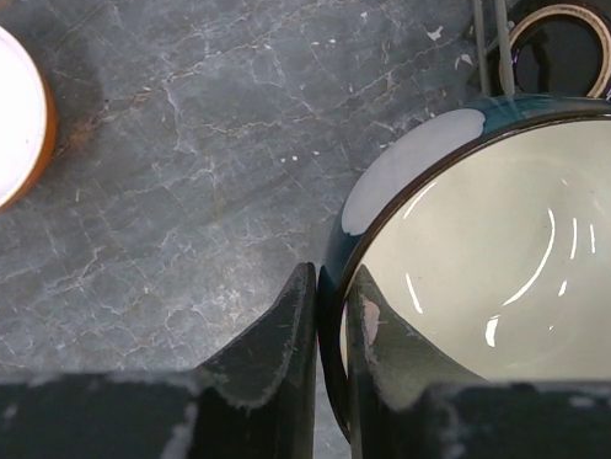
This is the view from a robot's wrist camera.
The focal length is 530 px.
For this image, determine the depth of the spot at pixel (253, 262). -> 13.0 inches
Say the depth of the spot at pixel (148, 209). -> 13.1 inches
the spot at pixel (78, 363) or the spot at pixel (585, 270) nearer to camera -> the spot at pixel (585, 270)
If I drew a straight line from the spot at pixel (476, 314) to the spot at pixel (148, 209), how long would it be? -> 8.9 inches
the depth at the spot at pixel (110, 341)? -> 13.2 inches
How far apart are the spot at pixel (585, 270) and the spot at pixel (110, 341) in real space, point to point? -> 10.8 inches
Tell me the distance between the camera and the spot at pixel (92, 6). -> 13.2 inches
